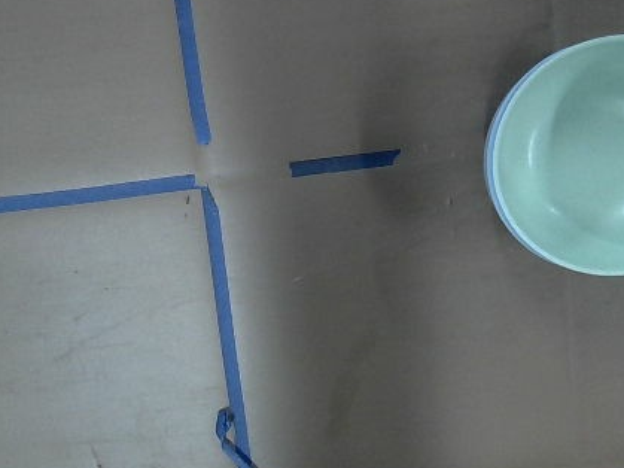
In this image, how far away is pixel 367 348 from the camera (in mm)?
481

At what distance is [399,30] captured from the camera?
0.451 metres

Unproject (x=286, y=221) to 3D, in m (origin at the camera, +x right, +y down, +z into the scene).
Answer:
(-0.017, -0.009, 0.464)

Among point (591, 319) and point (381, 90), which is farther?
point (591, 319)

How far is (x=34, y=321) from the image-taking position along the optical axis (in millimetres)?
464

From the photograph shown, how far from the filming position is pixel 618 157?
0.459m

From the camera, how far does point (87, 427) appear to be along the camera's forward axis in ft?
1.567

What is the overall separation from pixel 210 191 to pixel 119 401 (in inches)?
6.34

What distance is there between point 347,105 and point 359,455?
24.6 centimetres

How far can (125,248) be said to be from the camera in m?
0.461

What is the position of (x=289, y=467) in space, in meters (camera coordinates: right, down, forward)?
(-0.016, 0.167, 0.491)

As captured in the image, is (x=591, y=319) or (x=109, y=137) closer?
(x=109, y=137)

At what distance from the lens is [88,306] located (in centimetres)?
46.5

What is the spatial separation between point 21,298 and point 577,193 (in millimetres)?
380

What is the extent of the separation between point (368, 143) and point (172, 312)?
0.576 ft

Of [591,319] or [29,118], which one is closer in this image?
[29,118]

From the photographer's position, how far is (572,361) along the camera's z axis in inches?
19.31

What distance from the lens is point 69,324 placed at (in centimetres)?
46.6

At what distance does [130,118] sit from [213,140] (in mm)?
56

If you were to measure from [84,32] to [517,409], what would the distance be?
0.391 meters

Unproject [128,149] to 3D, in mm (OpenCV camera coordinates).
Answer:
(-121, -56, 452)
